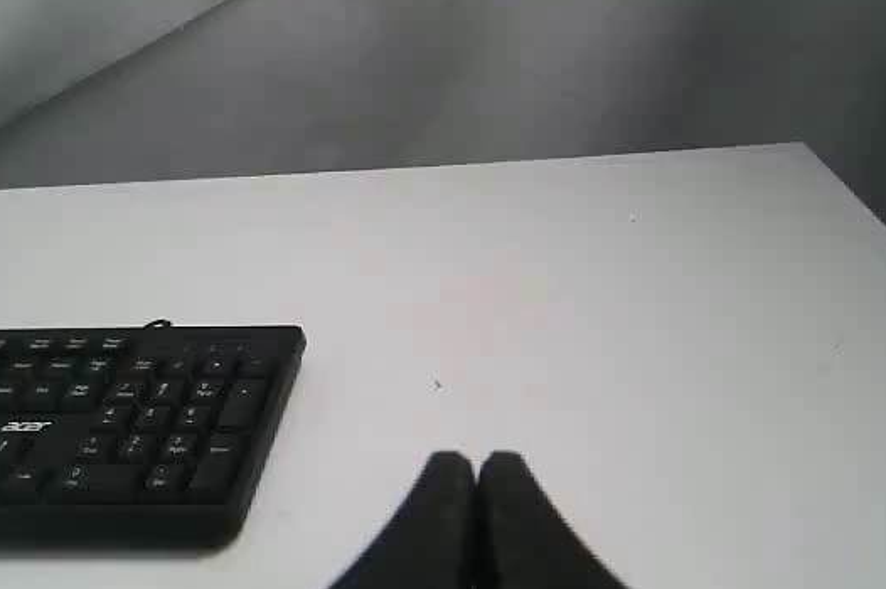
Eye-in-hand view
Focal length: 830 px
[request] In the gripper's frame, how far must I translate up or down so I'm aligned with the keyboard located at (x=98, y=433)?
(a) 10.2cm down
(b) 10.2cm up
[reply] a
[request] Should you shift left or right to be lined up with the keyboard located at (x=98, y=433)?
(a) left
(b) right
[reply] a
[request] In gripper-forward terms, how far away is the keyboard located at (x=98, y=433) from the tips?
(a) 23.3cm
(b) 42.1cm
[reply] a
